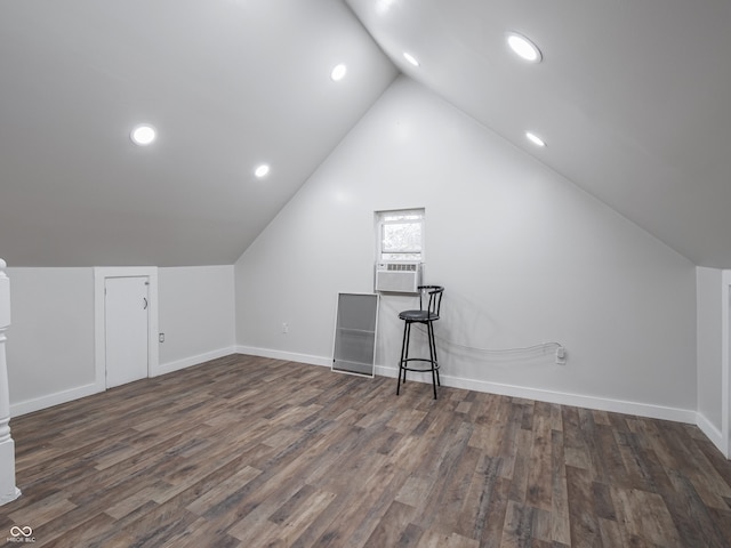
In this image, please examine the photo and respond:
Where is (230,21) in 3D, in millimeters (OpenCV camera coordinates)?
(-879, -1643, 2520)

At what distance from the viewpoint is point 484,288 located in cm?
378

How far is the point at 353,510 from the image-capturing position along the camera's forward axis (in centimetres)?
204

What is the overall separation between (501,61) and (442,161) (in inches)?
79.2

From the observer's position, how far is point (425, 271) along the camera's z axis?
409 cm

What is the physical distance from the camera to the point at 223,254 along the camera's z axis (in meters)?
4.98

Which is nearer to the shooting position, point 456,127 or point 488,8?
point 488,8

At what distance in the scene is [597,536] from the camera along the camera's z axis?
185cm

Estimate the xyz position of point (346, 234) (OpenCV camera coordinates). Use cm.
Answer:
(-22, -46, 451)

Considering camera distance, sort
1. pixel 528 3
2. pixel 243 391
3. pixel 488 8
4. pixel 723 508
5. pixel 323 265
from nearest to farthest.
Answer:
1. pixel 528 3
2. pixel 488 8
3. pixel 723 508
4. pixel 243 391
5. pixel 323 265

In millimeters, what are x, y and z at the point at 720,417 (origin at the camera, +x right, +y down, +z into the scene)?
(2419, 978, 2646)

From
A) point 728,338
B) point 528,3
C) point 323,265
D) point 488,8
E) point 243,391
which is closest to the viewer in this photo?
point 528,3

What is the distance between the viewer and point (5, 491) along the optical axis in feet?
6.92

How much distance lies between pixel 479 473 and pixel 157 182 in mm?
3297

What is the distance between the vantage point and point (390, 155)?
423 centimetres

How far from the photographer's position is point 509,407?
11.3 ft

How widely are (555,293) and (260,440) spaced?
9.09 feet

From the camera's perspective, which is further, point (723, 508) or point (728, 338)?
point (728, 338)

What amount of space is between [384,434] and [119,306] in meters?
3.03

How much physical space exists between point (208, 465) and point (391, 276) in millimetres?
2425

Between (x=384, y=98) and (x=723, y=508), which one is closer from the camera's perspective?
(x=723, y=508)

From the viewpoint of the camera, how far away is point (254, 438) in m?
2.85

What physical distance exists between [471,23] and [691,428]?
3.31 meters
